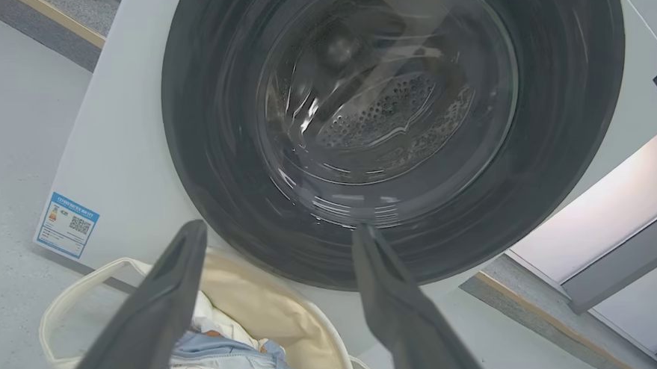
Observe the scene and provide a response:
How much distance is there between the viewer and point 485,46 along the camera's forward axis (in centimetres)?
41.6

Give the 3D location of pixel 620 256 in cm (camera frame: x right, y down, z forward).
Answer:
(130.9, 32.7, 177.6)

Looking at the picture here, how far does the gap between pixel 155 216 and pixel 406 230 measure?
13.43 inches

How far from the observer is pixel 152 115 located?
1.344 feet

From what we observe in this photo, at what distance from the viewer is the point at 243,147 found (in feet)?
1.429

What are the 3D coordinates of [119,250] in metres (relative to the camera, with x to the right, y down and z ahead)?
(-0.309, 0.099, 0.511)

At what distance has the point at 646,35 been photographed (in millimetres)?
414

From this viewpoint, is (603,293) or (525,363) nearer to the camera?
(525,363)

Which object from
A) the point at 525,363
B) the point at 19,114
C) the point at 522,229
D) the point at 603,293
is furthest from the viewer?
the point at 603,293

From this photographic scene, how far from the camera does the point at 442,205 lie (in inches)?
19.61

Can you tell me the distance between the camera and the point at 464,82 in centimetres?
44.1

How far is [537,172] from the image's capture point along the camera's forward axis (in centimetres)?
45.9

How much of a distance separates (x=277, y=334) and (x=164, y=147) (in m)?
0.328

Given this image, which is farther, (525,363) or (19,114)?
(525,363)

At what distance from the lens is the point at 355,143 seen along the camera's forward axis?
49.3 centimetres

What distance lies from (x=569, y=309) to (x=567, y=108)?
181.0cm

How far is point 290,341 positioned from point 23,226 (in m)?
0.461

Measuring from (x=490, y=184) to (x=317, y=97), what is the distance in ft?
0.782

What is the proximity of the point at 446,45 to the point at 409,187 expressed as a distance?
0.184 metres

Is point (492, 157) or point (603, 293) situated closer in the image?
point (492, 157)

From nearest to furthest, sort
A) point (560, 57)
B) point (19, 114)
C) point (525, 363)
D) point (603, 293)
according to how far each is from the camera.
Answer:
point (560, 57), point (19, 114), point (525, 363), point (603, 293)

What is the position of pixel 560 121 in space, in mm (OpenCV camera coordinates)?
(246, -67, 423)

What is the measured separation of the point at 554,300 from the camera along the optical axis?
179.5cm
